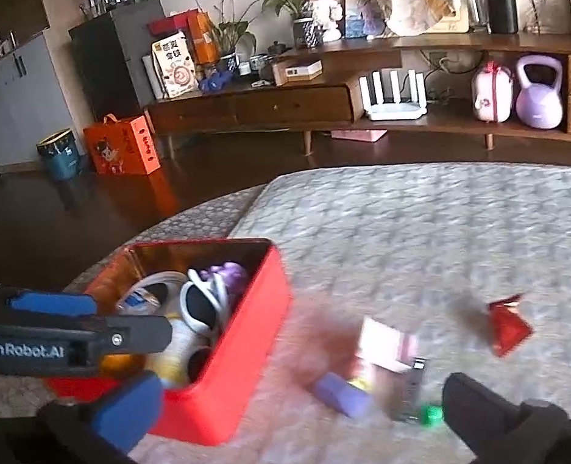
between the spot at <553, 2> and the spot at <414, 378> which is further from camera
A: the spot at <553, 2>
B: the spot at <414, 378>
A: the spot at <553, 2>

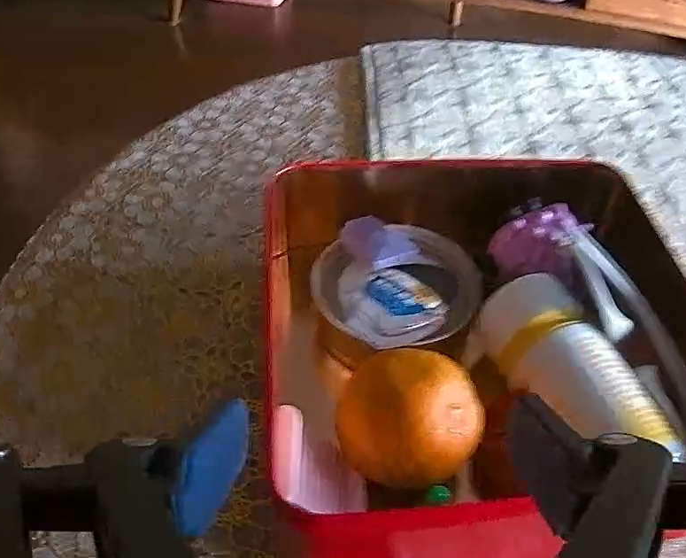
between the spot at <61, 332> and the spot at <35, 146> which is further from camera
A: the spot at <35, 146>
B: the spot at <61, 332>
A: the spot at <35, 146>

